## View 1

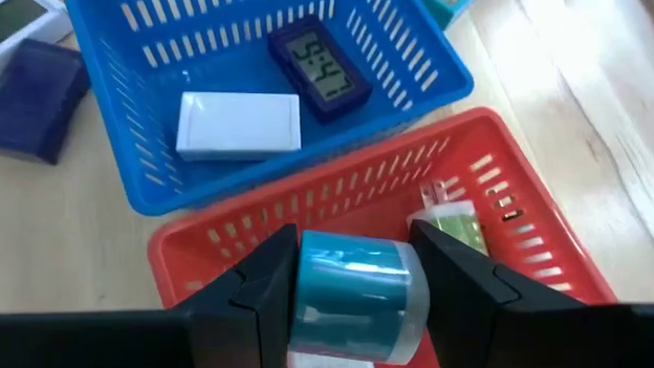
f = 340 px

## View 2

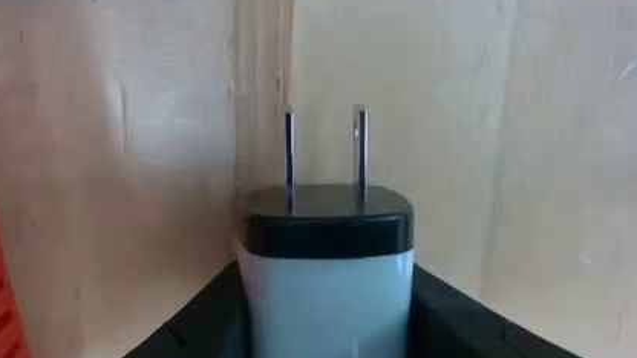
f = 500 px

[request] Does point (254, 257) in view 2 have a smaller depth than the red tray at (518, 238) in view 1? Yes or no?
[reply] yes
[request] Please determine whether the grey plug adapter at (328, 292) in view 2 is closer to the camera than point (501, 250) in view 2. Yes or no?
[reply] yes
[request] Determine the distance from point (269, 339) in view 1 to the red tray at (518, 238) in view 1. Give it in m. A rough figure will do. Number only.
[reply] 0.14
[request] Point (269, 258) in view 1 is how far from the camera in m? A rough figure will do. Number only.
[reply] 0.08
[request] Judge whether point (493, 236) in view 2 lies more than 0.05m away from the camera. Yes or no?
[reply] yes
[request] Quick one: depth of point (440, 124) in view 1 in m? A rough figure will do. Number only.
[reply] 0.15
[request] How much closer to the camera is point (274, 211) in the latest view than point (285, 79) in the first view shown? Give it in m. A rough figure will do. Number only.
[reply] 0.13
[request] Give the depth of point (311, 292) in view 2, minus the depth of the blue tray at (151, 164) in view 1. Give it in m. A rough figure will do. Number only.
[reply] -0.07
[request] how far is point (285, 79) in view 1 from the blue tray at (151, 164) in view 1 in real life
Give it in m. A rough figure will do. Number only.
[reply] 0.10
